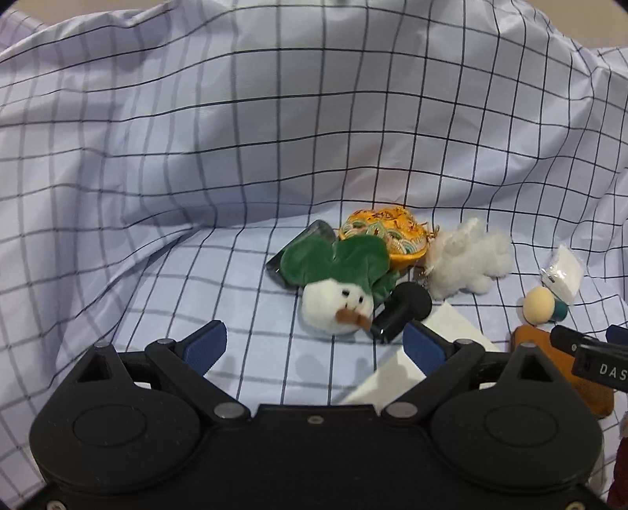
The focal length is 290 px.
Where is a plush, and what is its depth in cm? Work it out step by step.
Pixel: (345, 277)
Opposite edges: (302, 298), (389, 260)
Apparent size = sqrt((389 - 302)^2 + (298 - 260)^2) = 95 px
True size: about 7.4 cm
Depth = focal length * true size / apparent size = 290 * 7.4 / 95 = 22.6 cm
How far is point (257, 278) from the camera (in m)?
0.264
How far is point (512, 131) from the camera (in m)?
0.233
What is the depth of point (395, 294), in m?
0.233
